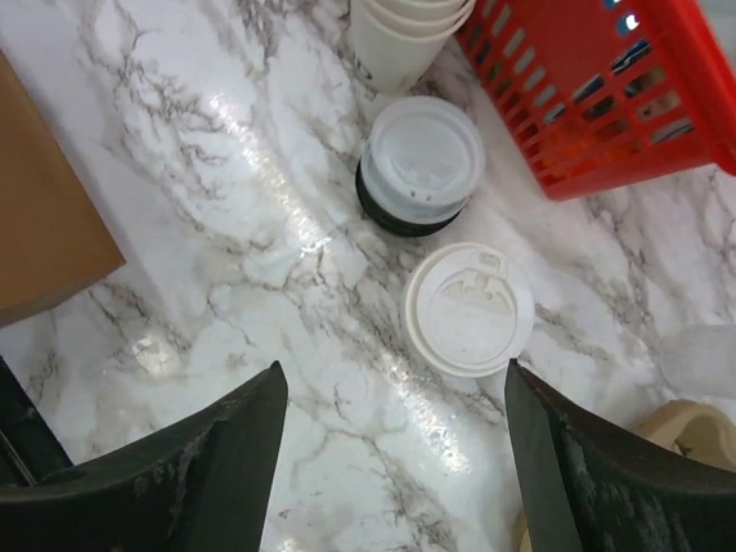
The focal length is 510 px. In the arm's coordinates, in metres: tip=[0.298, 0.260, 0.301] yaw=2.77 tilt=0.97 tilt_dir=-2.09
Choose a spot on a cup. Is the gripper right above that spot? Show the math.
Cup: at (393, 58)
Spot straight below the gripper: (337, 362)
Gap right in the picture ~ 0.032 m
Gap up in the picture ~ 0.220 m
Picture right, in the arm's axes = (cos(yaw), sin(yaw)) = (cos(2.77), sin(2.77)) = (-0.932, 0.363)
Picture up, in the arm's axes = (-sin(yaw), cos(yaw)) = (-0.363, -0.932)
Move = gap right * picture right + gap up * picture up = 0.032 * (-0.932, 0.363) + 0.220 * (-0.363, -0.932) = (-0.110, -0.193) m
Target = tip + move = (0.298, 0.260) + (-0.110, -0.193) = (0.188, 0.067) m
Length of the move = sqrt((-0.110)**2 + (-0.193)**2) = 0.222 m
Lined up (within 0.02 m)? 0.222 >= 0.02, so no
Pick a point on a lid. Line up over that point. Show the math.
Lid: at (467, 303)
Spot straight below the gripper: (337, 362)
Gap right in the picture ~ 0.075 m
Gap up in the picture ~ 0.040 m
Picture right, in the arm's axes = (cos(yaw), sin(yaw)) = (cos(2.77), sin(2.77)) = (-0.932, 0.363)
Picture up, in the arm's axes = (-sin(yaw), cos(yaw)) = (-0.363, -0.932)
Move = gap right * picture right + gap up * picture up = 0.075 * (-0.932, 0.363) + 0.040 * (-0.363, -0.932) = (-0.084, -0.010) m
Target = tip + move = (0.298, 0.260) + (-0.084, -0.010) = (0.214, 0.250) m
Length of the move = sqrt((-0.084)**2 + (-0.010)**2) = 0.085 m
Lined up before moving (within 0.02 m)? 0.085 >= 0.02, so no
